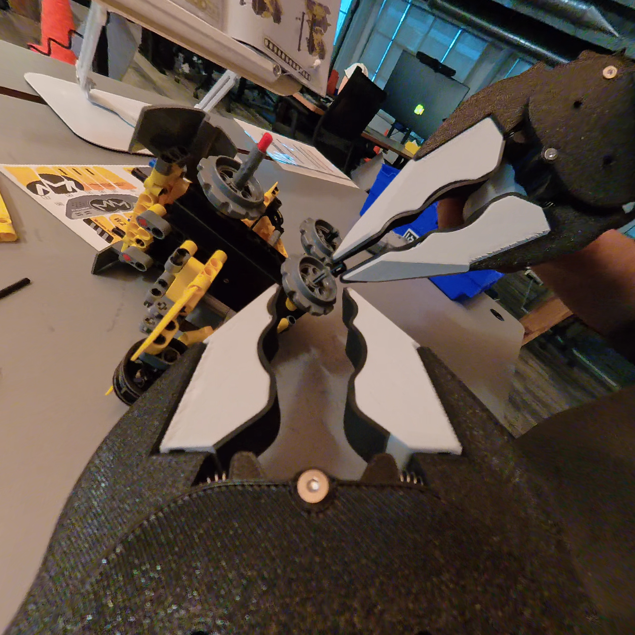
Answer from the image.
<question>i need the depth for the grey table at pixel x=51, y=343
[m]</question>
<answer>0.148</answer>
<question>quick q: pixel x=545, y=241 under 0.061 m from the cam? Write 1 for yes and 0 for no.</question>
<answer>0</answer>
